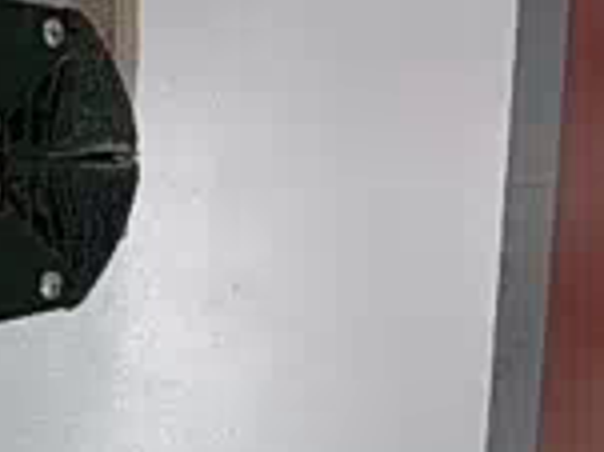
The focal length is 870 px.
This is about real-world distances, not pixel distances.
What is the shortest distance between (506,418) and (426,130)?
1.830m

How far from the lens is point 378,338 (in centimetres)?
36.2

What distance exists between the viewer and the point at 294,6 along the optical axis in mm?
305

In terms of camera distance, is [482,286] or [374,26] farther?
[482,286]

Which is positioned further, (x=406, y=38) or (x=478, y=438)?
(x=478, y=438)

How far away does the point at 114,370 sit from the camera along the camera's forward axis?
0.280m

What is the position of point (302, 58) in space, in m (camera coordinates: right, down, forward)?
(0.001, -0.060, 0.311)

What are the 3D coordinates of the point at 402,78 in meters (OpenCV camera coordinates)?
(0.041, -0.060, 0.349)

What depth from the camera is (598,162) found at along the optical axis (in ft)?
7.393

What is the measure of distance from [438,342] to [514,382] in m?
1.771

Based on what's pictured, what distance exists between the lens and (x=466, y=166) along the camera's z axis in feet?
1.264

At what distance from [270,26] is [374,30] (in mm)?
53

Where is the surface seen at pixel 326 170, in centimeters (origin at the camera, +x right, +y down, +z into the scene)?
(1.0, -2.1, 32.8)

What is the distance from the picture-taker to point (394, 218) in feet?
1.174

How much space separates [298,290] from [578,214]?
6.639 ft

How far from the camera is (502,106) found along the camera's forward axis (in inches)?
15.68

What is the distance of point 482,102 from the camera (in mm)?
389

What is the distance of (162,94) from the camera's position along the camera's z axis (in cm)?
27.6

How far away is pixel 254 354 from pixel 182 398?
0.103 ft

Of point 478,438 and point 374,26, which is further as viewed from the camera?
point 478,438
